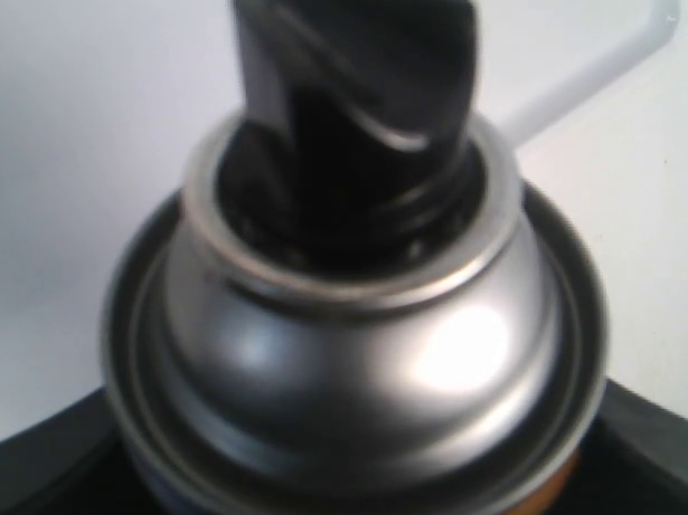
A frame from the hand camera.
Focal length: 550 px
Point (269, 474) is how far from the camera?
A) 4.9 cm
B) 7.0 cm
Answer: B
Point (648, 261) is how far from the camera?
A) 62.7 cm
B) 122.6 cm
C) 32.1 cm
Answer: C
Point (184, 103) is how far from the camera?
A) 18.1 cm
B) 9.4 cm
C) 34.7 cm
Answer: A
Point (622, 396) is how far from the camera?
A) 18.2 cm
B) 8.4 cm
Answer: B
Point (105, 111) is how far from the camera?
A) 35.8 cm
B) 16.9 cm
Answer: B
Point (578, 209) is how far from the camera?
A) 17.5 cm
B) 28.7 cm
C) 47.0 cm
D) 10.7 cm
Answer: B
